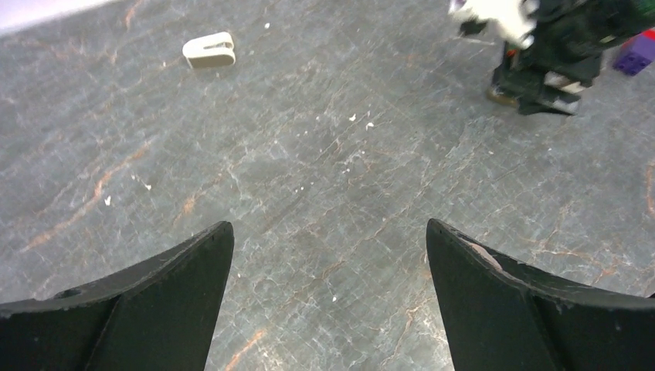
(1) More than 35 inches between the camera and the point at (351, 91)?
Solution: no
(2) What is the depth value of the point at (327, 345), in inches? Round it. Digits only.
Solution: 13
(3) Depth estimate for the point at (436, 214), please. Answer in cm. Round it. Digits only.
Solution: 39
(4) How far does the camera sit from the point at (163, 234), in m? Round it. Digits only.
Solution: 0.38
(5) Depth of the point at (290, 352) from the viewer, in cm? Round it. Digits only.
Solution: 34
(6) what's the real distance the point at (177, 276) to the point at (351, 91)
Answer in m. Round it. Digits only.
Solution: 0.40
